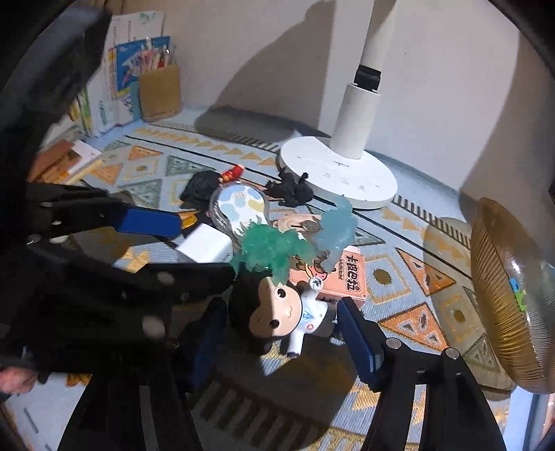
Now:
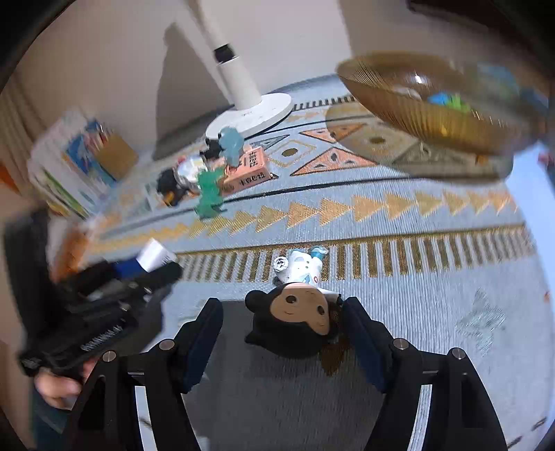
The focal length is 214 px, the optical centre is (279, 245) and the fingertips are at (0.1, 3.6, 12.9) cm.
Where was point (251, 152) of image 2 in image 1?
[350, 256]
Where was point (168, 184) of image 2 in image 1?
[198, 195]
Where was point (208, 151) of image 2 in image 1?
[276, 184]
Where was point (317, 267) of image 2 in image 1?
out of view
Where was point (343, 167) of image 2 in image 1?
[427, 343]
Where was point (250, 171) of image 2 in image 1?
[346, 295]
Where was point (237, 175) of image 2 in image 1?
[327, 289]
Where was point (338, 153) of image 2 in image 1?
[428, 317]
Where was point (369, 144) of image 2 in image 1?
[452, 319]
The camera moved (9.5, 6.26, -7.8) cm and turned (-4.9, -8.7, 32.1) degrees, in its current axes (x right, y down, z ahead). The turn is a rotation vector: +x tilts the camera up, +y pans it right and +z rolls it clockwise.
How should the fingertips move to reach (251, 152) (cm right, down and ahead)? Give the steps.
In image 1: (350, 256)
Lens distortion: small
Without the rotation = (350, 256) rotated by (4.9, 8.7, -32.1) degrees = (377, 187)
Shift in x = 377 - 251 = 126 px
Pixels from centre = 377 - 279 = 98 px
Depth = (focal length * move right - pixels from centre * move ahead) / shift = (214 * 9.5 - 98 * (-7.8)) / 126 = (2033 - (-764.4)) / 126 = 2797.4 / 126 = 22.2 cm
Right of the camera ≈ -3.1 cm
Down from the camera ≈ -10.3 cm
From the fingertips = (right, down, depth) - fingertips = (-3.1, -10.3, 22.2) - (0.1, 3.6, 12.9) = (-3.2, -13.9, 9.3) cm
Between the fingers? no
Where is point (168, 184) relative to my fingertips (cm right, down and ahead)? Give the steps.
In image 1: (198, 195)
Lens distortion: too large to triangulate
Depth ≈ 25.4 cm
Right of the camera ≈ -15.2 cm
Down from the camera ≈ -8.3 cm
From the fingertips = (right, down, depth) - fingertips = (-15.2, -8.3, 25.4) - (0.1, 3.6, 12.9) = (-15.3, -11.9, 12.5) cm
Between the fingers? no
